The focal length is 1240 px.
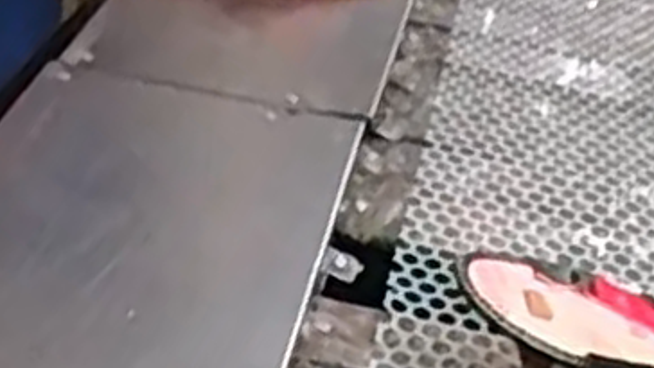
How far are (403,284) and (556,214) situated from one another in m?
0.154

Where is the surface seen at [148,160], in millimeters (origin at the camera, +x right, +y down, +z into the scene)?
(-122, -16, 846)

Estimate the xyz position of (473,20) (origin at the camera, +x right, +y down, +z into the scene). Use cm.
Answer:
(13.3, -14.8, 112.7)

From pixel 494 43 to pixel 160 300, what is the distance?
1.606ft

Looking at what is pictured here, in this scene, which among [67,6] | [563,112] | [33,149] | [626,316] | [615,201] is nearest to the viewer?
[626,316]

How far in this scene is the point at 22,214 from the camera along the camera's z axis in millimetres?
758

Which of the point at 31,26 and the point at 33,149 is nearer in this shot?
the point at 33,149

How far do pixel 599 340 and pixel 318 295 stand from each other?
0.618 feet

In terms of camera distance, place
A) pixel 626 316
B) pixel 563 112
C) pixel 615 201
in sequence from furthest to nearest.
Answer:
pixel 563 112 → pixel 615 201 → pixel 626 316

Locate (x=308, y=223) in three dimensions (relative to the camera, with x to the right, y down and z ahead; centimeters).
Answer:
(-1.3, 2.6, 82.3)

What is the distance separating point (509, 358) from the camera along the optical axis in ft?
2.369

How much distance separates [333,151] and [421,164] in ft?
0.242

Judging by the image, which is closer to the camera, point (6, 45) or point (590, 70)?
point (590, 70)

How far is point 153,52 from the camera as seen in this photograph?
38.11 inches

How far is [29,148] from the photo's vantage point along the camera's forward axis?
818mm

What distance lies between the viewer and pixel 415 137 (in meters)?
0.935

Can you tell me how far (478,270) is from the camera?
67.8 centimetres

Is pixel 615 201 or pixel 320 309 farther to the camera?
pixel 615 201

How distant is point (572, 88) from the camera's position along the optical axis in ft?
3.440

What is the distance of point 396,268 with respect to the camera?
2.622 ft

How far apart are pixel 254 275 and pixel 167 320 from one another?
0.250 ft

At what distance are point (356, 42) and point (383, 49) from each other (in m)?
0.031

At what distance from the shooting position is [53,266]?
0.733 meters
